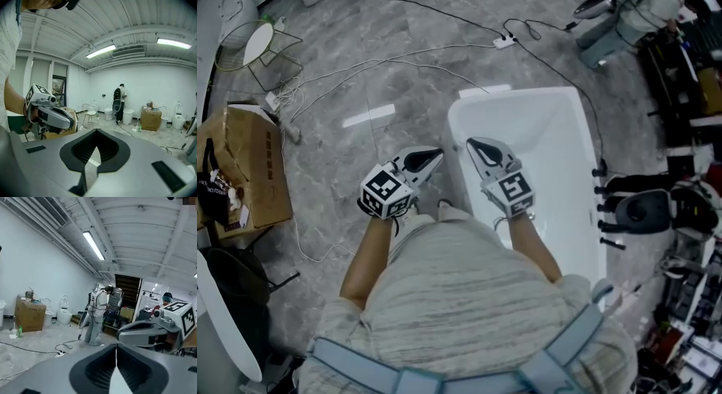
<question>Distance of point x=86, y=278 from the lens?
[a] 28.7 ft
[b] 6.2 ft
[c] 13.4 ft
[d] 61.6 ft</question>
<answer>[c] 13.4 ft</answer>
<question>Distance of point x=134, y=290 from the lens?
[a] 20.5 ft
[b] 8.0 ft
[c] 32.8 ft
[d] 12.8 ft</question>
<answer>[d] 12.8 ft</answer>
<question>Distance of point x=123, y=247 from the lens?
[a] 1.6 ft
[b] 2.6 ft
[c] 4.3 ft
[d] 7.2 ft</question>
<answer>[d] 7.2 ft</answer>
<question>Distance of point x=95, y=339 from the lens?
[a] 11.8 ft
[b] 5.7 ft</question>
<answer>[b] 5.7 ft</answer>
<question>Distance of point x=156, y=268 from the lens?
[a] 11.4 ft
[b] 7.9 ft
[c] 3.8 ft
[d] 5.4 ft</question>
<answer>[b] 7.9 ft</answer>
